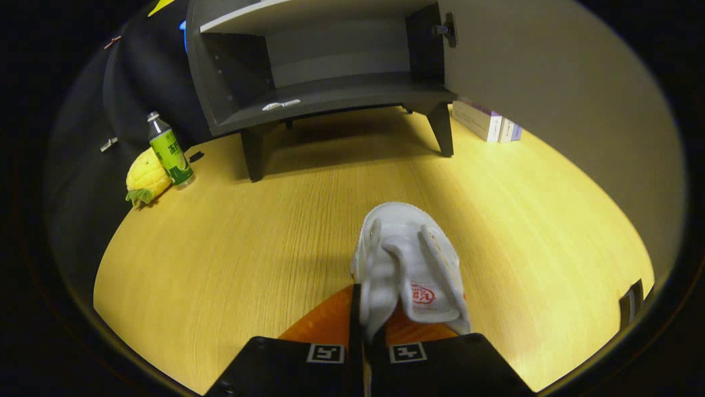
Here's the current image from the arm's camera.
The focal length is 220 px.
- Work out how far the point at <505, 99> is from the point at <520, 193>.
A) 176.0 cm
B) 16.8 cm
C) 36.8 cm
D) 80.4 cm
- B
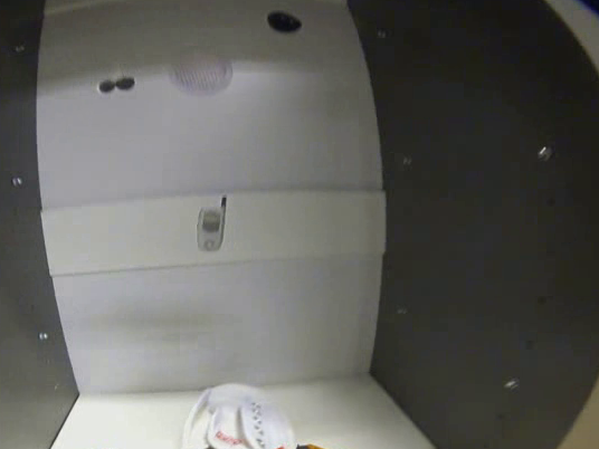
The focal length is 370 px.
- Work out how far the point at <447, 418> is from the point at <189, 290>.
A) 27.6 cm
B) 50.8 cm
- A
